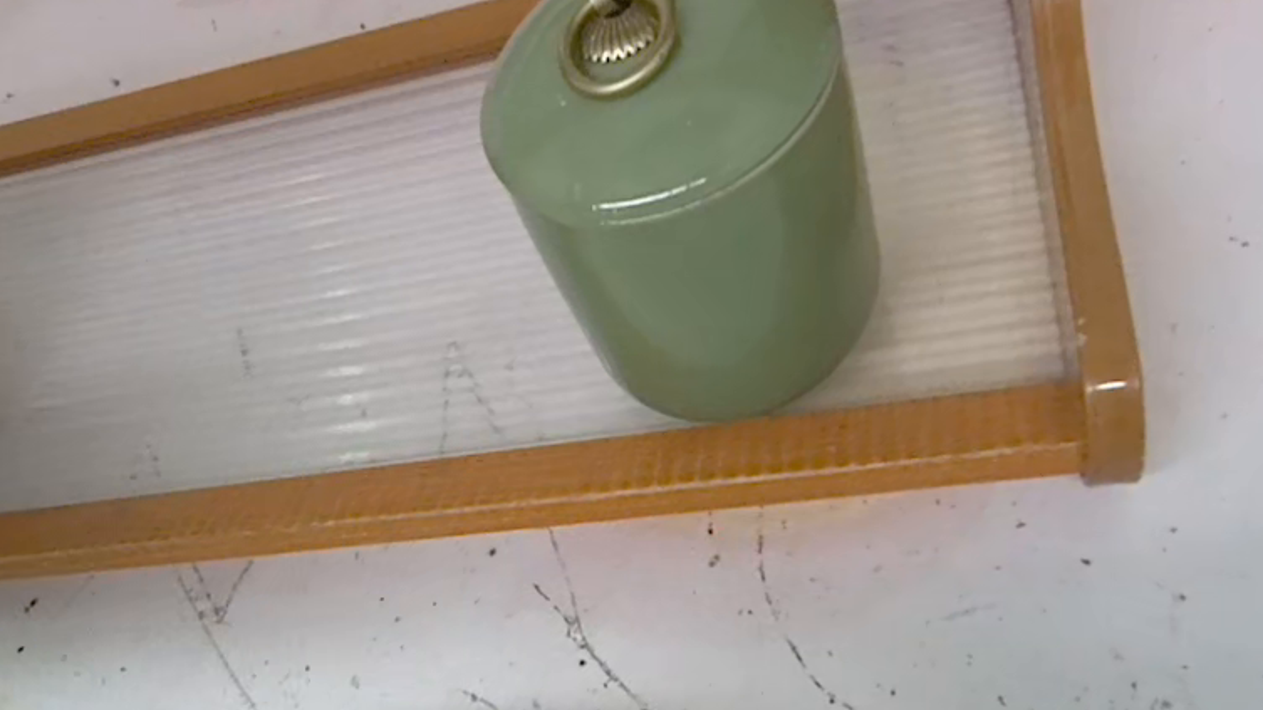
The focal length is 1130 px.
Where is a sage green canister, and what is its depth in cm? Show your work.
Pixel: (670, 106)
Edges: (520, 211), (862, 147)
Span in pixels = sqrt((862 - 520)^2 + (211 - 147)^2) = 348 px
True span ≈ 6.9 cm
Distance = focal length * true span / span in pixels = 1130 * 6.9 / 348 = 22.4 cm
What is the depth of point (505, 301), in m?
0.342
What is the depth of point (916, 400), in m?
0.255
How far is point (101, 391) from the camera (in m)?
0.382
